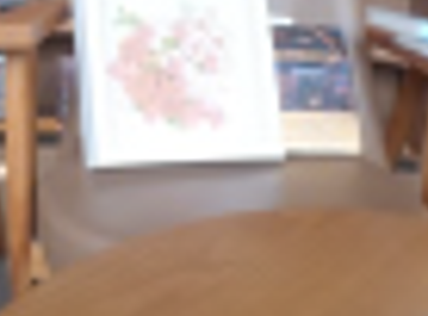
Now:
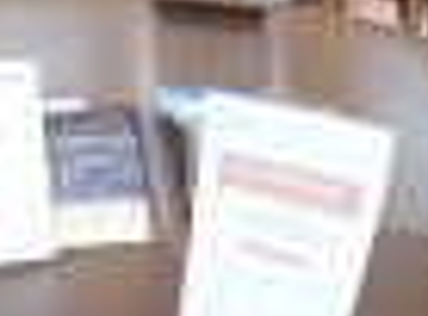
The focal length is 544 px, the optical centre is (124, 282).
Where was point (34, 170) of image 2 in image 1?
[263, 74]
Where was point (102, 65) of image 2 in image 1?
out of view
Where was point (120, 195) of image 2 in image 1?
[334, 108]
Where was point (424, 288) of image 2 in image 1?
out of view
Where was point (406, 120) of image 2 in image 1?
out of view
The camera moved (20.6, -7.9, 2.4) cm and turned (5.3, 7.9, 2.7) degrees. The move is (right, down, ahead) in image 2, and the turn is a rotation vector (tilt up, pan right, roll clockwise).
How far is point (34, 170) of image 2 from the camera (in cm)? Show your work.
Match in image 1: (263, 74)
Lens distortion: too large to triangulate
Estimated depth ≈ 73.4 cm
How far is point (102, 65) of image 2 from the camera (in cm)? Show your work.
Match in image 1: out of view, so can't triangulate
Estimated depth ≈ 83.1 cm
